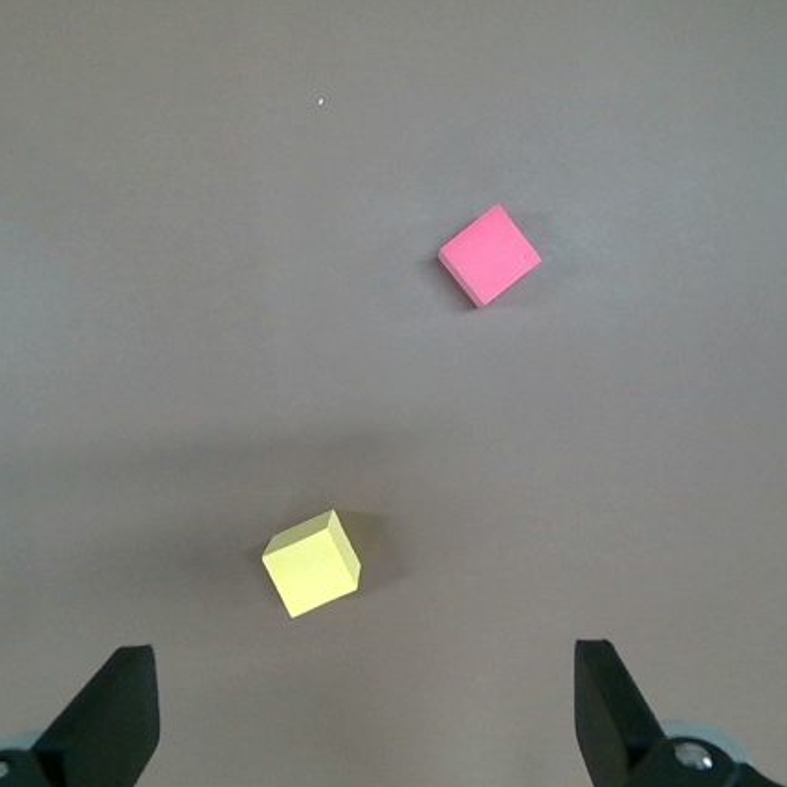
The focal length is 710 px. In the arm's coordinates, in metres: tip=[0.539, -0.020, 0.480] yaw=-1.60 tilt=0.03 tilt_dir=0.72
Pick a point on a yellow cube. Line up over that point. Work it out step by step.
Yellow cube: at (312, 564)
Going straight down, the gripper lands at: (409, 414)
Gap right in the picture ≈ -0.082 m
Gap up in the picture ≈ -0.118 m
Picture right, in the arm's axes = (cos(yaw), sin(yaw)) = (cos(-1.60), sin(-1.60)) = (-0.029, -1.000)
Picture up, in the arm's axes = (-sin(yaw), cos(yaw)) = (1.000, -0.029)
Move = gap right * picture right + gap up * picture up = -0.082 * (-0.029, -1.000) + (-0.118) * (1.000, -0.029) = (-0.116, 0.085) m
New position = tip + move = (0.539, -0.020) + (-0.116, 0.085) = (0.423, 0.065) m
Distance to move = sqrt((-0.116)^2 + 0.085^2) = 0.144 m
Lined up to begin with (within 0.02 m)? 0.144 >= 0.02, so no
